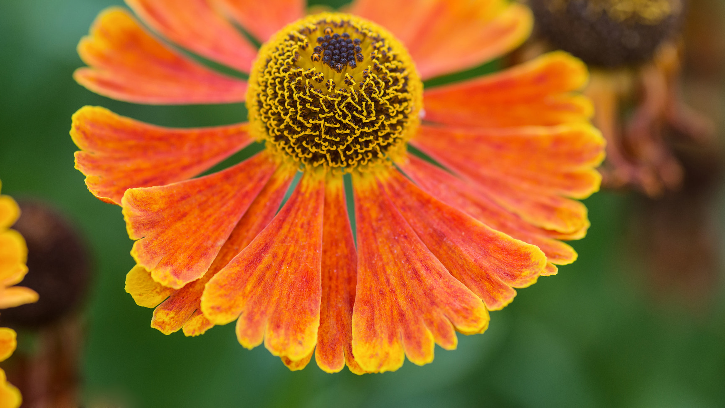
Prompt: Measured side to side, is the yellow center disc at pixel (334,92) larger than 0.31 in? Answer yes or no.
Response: yes

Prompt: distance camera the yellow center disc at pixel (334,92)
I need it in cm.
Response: 12 cm

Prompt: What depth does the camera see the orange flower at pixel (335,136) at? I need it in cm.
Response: 12 cm

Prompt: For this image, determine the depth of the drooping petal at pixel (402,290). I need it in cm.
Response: 12 cm

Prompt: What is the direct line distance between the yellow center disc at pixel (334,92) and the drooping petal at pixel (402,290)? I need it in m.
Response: 0.02 m

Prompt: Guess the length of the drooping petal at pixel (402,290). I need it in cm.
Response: 2 cm

